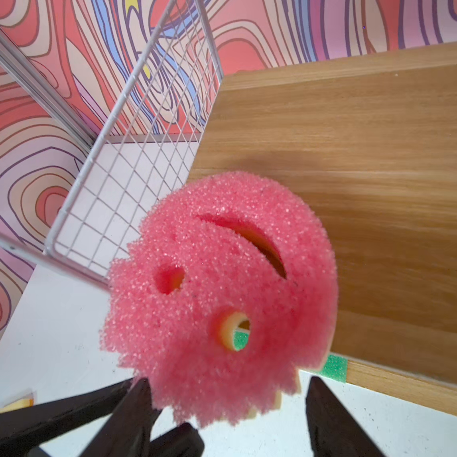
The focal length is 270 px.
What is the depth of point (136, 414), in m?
0.079
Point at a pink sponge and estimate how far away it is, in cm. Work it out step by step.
Location: (233, 256)
Opposite edges: (137, 374), (318, 220)
Size in the image = sqrt((318 - 137)^2 + (374 - 220)^2) = 238 px
True size ≈ 9.4 cm
Depth = focal length * true size / size in the image = 270 * 9.4 / 238 = 10.7 cm
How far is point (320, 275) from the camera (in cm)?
10.4
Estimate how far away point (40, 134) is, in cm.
60.3
